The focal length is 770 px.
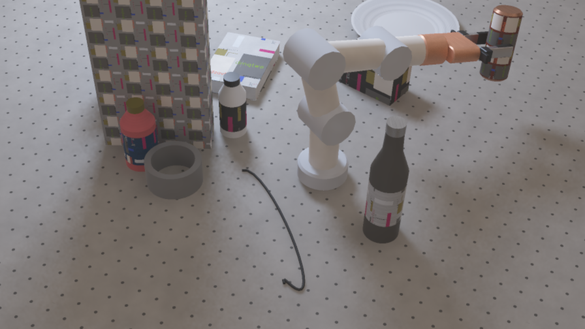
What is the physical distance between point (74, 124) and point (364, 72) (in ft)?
1.871

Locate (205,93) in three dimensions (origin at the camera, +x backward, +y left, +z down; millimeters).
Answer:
(-1332, 151, -124)

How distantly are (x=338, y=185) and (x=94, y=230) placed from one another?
0.420m

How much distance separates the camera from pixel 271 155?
141.0 centimetres

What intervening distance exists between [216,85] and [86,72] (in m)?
0.280

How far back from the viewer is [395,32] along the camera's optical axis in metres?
1.720

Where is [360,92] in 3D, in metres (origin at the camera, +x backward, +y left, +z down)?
(-1.560, -0.138, -0.146)

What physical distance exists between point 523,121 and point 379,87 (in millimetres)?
288

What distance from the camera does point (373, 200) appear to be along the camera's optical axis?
1.204m

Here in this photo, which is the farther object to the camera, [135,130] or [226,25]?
[226,25]

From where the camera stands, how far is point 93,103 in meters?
1.511

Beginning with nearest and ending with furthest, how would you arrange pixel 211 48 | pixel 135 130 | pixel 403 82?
pixel 135 130 < pixel 403 82 < pixel 211 48

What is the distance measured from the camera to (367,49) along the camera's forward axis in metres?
1.263

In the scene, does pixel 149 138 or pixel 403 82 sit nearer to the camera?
pixel 149 138

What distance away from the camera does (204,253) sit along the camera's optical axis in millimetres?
1232

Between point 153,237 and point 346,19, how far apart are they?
0.766 m

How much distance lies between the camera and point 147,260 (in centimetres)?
121.9

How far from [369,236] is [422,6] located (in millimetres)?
742

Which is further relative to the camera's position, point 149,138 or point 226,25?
point 226,25

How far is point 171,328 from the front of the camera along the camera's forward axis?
3.689 ft

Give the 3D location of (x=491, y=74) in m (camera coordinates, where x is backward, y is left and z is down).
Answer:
(-1.435, -0.372, -0.169)

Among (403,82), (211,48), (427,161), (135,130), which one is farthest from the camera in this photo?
(211,48)

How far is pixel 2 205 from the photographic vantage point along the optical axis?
130.0 centimetres
